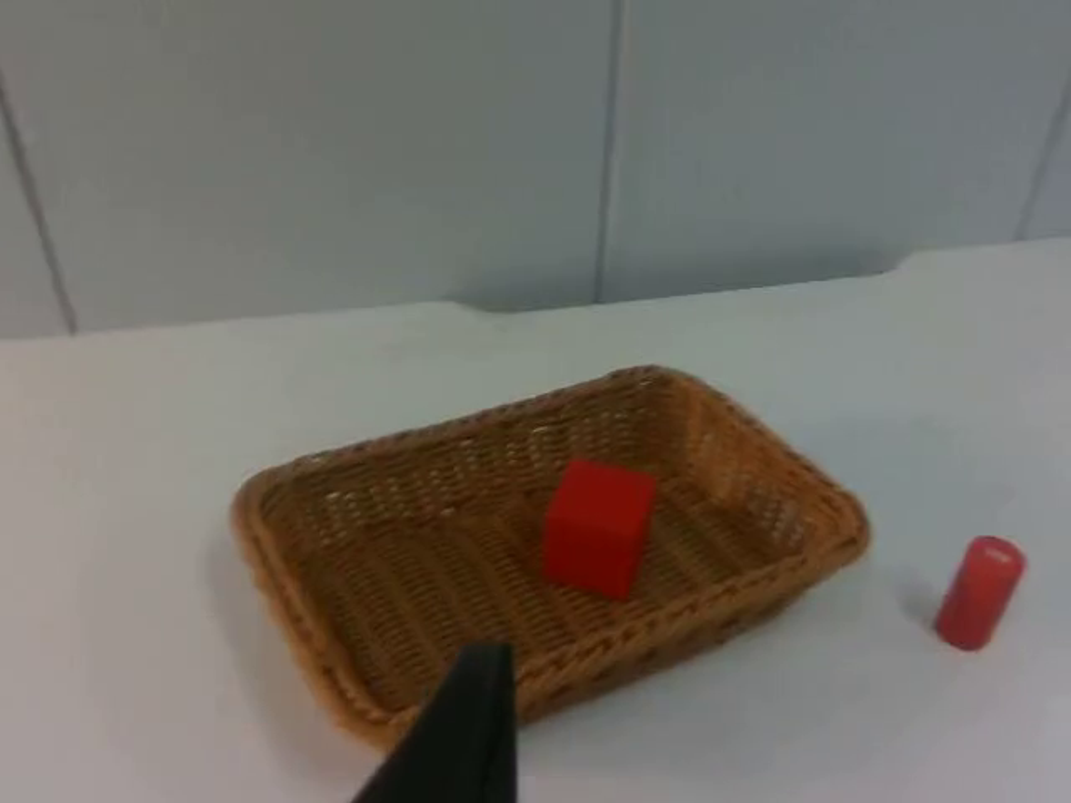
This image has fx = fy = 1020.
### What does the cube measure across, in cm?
5.1

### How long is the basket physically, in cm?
30.1

